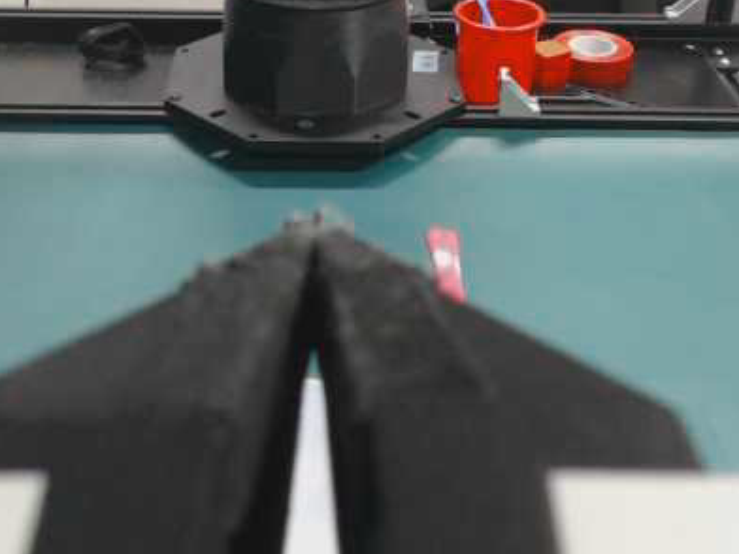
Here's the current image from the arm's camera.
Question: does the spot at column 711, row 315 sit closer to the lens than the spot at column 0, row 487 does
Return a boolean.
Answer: false

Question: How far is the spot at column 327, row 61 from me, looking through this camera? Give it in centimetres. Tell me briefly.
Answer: Somewhere near 73.1cm.

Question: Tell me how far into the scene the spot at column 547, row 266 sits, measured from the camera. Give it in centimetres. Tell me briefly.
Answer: About 66.8cm.

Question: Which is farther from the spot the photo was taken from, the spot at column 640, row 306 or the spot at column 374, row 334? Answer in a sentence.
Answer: The farther one is the spot at column 640, row 306.

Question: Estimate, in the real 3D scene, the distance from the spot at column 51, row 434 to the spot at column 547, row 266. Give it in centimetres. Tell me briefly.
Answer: Around 61.4cm, point to point.

